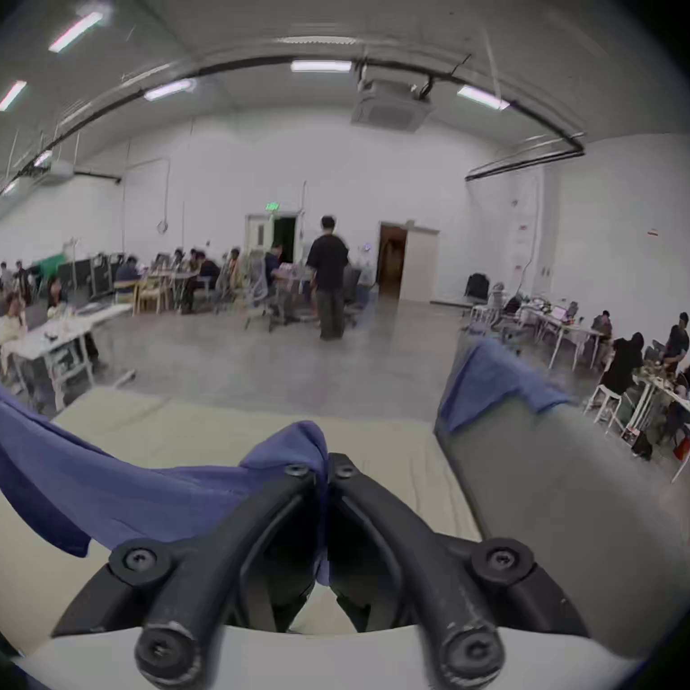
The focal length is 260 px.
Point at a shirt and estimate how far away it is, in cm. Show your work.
Location: (327, 257)
Opposite edges: (320, 289), (334, 234)
Size in pixels = sqrt((334 - 320)**2 + (289 - 234)**2) = 57 px
Actual size ~ 75.2 cm
Distance = focal length * actual size / size in pixels = 260 * 75.2 / 57 = 343.0 cm
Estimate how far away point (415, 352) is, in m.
3.44
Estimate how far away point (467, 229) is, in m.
5.97
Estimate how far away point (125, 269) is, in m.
3.91
